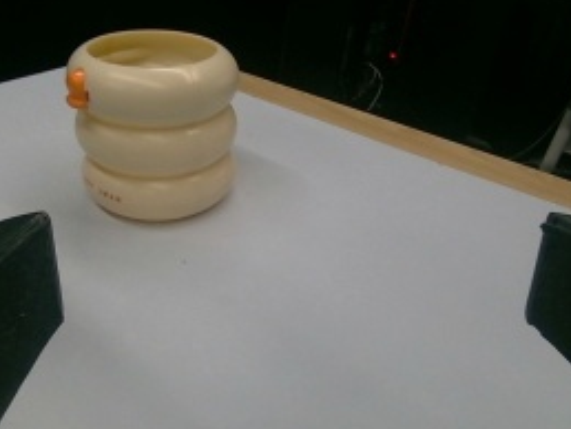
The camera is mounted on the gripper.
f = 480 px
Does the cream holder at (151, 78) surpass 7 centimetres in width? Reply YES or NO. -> YES
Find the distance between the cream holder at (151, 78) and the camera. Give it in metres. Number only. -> 0.253
